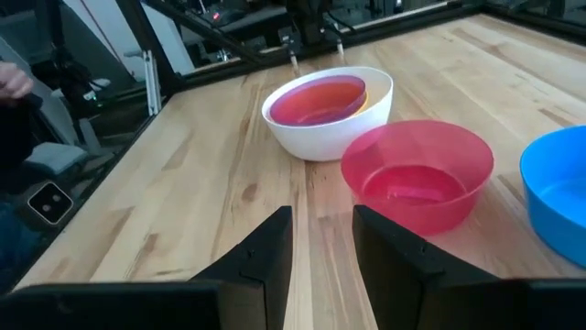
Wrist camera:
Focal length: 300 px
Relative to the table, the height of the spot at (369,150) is 2.8 cm.
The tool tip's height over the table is 12.2 cm.
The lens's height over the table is 20.1 cm.
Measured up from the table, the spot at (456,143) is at 3.1 cm.
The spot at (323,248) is 0.0 cm above the table.
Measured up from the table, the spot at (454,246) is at 0.0 cm.
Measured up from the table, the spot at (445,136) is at 3.4 cm.
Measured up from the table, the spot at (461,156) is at 2.1 cm.
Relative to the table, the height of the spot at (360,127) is 4.4 cm.
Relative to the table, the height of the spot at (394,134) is 3.5 cm.
